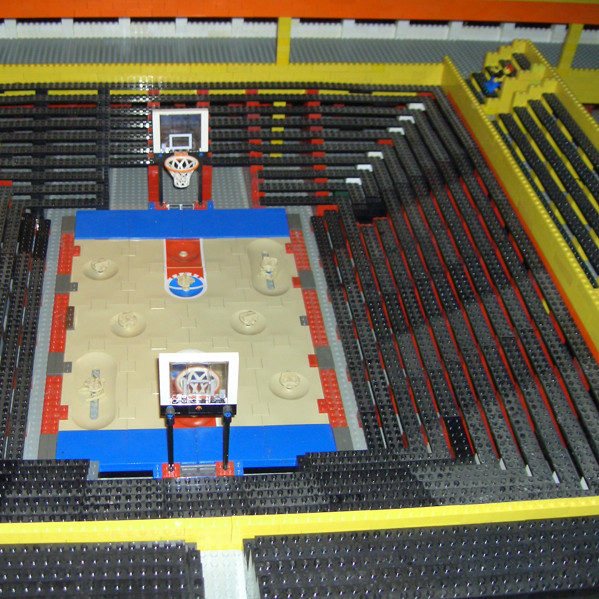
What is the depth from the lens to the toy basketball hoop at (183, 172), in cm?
106.4
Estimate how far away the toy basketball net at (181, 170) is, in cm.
106.4
